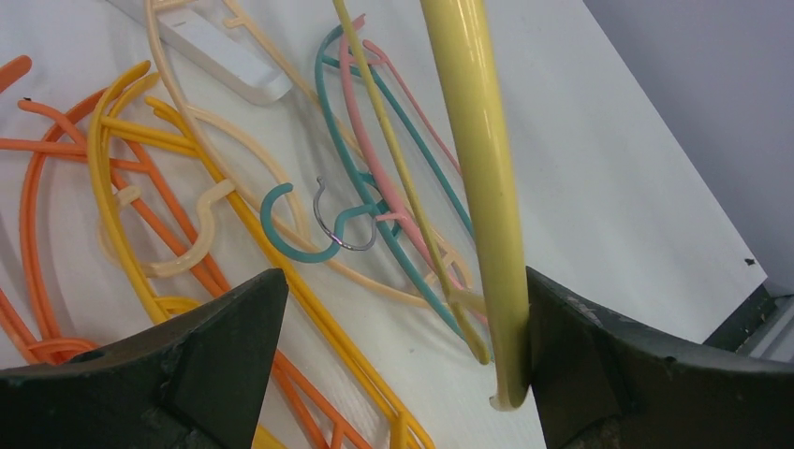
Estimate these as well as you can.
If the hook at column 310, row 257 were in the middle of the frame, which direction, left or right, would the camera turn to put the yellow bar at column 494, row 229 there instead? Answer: right
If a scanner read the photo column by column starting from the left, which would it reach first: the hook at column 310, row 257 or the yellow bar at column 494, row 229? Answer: the hook
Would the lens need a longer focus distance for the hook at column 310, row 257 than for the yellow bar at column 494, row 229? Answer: yes
